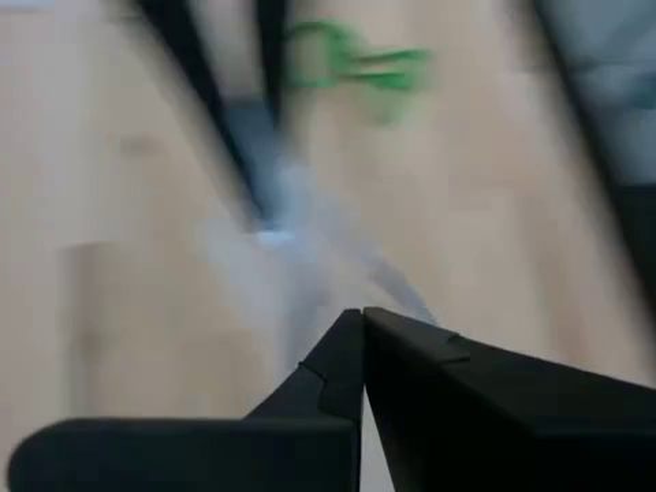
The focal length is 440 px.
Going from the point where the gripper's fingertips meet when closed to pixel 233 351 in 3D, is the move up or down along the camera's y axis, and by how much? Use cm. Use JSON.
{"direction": "down", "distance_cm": 3.7}

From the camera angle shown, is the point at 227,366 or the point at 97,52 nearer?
the point at 227,366

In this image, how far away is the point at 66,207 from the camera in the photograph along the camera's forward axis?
0.237 meters

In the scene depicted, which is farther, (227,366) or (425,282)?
(425,282)

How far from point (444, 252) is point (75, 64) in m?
0.259

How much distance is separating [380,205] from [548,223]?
0.131m

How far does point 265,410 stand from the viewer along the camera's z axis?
6.0 cm

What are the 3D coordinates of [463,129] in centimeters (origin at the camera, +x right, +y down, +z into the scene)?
(10.1, -8.7, 33.2)

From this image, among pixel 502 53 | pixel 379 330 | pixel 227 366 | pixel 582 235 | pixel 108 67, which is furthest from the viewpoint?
pixel 502 53

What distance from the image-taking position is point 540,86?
37.0 cm

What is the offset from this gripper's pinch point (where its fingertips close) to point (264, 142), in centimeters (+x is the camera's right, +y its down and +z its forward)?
(-2.2, -4.1, -1.5)

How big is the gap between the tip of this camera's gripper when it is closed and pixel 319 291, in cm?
15.1

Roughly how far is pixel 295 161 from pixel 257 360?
0.126m

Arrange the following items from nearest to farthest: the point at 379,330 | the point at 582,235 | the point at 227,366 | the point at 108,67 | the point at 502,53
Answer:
the point at 379,330, the point at 227,366, the point at 108,67, the point at 582,235, the point at 502,53

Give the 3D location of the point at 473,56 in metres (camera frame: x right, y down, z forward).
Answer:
(0.118, -0.153, 0.360)

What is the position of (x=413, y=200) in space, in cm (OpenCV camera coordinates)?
(5.7, -3.1, 29.9)

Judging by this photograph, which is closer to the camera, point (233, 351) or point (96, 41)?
point (233, 351)

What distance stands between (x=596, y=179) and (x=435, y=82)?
145mm

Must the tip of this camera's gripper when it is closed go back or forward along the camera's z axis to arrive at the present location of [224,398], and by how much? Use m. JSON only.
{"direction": "forward", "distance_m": 0.117}

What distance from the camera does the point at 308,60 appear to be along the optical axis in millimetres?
313

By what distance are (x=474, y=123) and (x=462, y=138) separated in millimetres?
19

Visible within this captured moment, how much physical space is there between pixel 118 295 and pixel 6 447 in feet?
0.269

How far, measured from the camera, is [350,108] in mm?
310

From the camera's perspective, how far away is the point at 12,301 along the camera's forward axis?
0.215 m

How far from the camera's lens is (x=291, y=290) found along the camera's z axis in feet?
0.837

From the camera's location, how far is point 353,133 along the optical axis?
0.304 metres

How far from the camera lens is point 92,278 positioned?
228 mm
